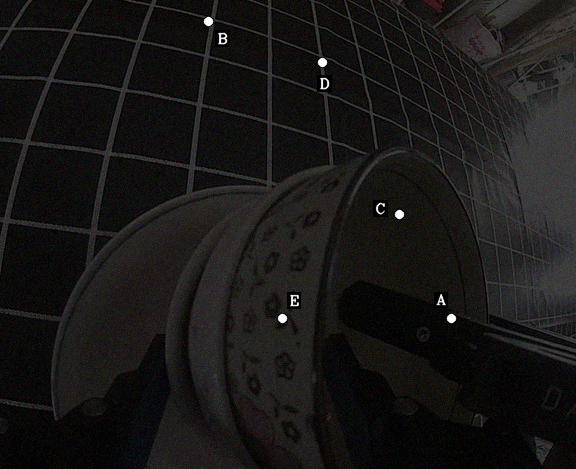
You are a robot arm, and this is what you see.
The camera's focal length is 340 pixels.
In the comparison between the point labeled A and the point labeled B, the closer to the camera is the point labeled A.
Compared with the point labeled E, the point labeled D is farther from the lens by 176 millimetres.
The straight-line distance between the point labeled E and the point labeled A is 59 millimetres.
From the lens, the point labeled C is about 149 millimetres away.
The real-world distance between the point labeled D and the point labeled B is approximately 95 millimetres.
